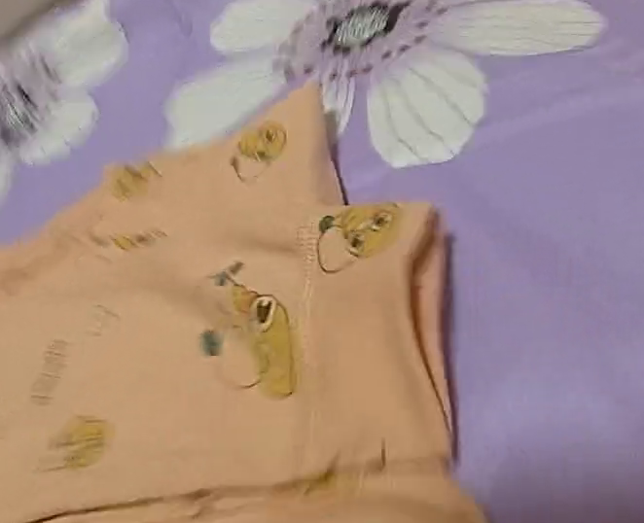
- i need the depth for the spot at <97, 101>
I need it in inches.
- 14.9 in.
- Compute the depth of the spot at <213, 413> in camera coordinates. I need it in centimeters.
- 16.6 cm.
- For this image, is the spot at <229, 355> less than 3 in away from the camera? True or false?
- False.
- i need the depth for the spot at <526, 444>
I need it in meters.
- 0.129 m.
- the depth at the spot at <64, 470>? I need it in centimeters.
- 17.7 cm.
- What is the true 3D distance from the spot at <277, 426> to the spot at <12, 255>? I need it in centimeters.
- 21.2 cm.
